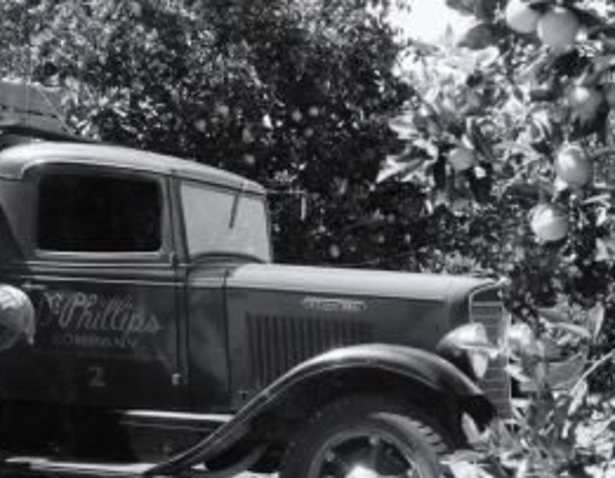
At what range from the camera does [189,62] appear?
10.7 meters

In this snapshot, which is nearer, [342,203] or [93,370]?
[93,370]

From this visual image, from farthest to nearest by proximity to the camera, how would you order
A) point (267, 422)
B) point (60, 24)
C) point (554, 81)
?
1. point (60, 24)
2. point (267, 422)
3. point (554, 81)

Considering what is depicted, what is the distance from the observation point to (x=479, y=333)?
8.07ft

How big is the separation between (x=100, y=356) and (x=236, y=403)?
2.42 ft

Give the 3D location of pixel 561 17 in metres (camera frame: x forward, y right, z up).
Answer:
(2.05, 0.41, 0.36)

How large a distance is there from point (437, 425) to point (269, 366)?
1028mm

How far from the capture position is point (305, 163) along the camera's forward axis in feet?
36.9

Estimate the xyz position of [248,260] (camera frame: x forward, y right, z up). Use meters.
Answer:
(6.74, -0.33, -0.12)

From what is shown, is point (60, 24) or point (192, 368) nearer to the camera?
point (192, 368)

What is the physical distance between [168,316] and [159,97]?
477 cm

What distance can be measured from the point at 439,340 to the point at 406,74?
3.44 m

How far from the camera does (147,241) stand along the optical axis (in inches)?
247

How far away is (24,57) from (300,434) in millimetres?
7140

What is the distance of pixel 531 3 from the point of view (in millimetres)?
2070

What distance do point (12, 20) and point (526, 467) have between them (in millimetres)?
11989

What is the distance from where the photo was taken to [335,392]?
5.72 m

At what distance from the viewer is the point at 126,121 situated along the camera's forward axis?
10544 mm

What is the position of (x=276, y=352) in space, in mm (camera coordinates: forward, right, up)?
(6143, -155, -568)

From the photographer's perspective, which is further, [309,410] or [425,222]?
[425,222]

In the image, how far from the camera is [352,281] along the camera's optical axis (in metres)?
6.16

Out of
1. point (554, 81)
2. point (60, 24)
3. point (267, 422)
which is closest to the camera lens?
point (554, 81)

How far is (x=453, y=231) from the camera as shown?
11.7 meters
